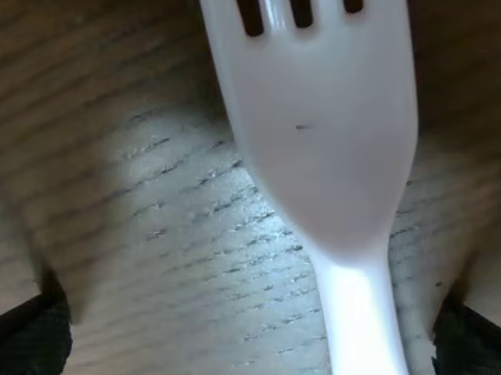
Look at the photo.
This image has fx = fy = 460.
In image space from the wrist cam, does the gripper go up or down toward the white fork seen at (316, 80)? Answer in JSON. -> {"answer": "up"}
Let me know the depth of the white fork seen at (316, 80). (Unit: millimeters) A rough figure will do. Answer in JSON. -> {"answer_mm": 59}
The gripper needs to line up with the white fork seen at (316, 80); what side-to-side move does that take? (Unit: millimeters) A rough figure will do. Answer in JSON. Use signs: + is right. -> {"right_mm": 9}
